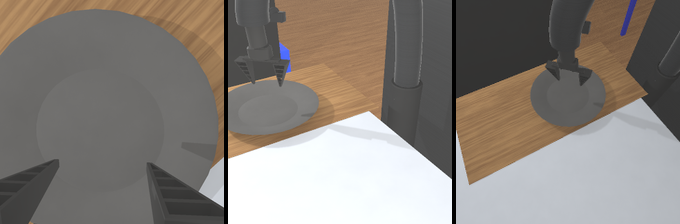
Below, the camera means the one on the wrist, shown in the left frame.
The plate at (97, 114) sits 211 mm from the camera.
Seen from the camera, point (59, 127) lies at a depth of 215 mm.
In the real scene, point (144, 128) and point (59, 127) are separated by 98 mm, point to point.
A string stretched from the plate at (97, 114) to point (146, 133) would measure 61 mm.
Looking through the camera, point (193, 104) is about 195 mm away.
